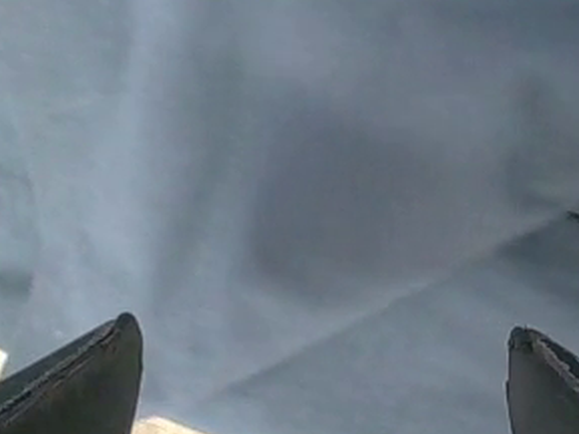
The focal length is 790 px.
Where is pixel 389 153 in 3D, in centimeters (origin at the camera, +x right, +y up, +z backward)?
(2.5, 1.5, -19.3)

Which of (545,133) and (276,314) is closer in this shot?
(545,133)

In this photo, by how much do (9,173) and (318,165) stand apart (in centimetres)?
8.2

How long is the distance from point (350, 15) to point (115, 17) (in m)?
0.054

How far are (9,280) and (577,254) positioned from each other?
6.09 inches

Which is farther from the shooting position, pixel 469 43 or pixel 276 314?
pixel 276 314

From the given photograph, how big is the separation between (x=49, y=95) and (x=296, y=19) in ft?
0.210

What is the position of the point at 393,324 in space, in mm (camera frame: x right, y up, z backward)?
(28, -29, -210)

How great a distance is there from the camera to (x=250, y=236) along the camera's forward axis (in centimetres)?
21.1

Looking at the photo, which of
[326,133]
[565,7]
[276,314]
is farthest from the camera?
[276,314]

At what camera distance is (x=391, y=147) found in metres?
0.192

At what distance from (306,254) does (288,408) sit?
5.0cm

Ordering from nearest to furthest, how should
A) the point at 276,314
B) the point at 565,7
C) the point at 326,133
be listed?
the point at 565,7 < the point at 326,133 < the point at 276,314

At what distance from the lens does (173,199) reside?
0.212 meters

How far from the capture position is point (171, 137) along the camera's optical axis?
0.673ft

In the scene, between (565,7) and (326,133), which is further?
(326,133)

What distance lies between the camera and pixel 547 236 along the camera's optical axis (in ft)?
0.627

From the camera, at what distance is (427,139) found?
0.189m

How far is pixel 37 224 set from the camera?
21.9 cm

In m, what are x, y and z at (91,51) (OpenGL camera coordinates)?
(-0.046, 0.039, -0.191)

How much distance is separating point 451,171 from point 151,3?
0.081 m

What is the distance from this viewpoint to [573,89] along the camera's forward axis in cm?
17.6

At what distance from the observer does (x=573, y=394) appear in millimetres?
103
